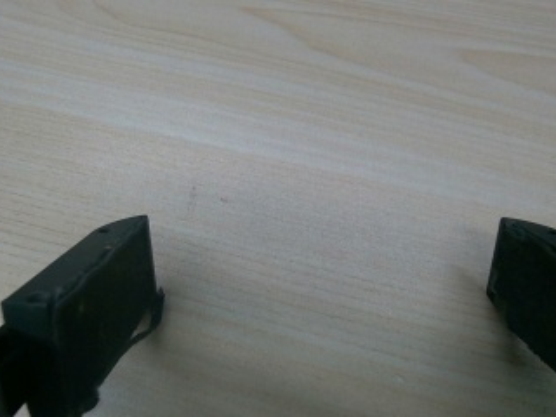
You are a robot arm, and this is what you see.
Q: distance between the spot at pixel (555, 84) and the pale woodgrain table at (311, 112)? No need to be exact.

90 mm

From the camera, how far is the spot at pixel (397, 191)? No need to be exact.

114 mm

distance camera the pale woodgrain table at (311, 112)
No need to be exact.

129 mm

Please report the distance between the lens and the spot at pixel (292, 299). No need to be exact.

100 mm

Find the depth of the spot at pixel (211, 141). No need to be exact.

125 mm

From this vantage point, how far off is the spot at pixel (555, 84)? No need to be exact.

133 mm

